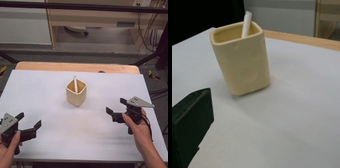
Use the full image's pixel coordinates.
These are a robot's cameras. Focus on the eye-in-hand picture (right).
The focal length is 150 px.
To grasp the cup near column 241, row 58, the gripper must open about 7.9 centimetres.
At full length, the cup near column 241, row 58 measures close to 13.0 centimetres.
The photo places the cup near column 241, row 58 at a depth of 23.4 centimetres.
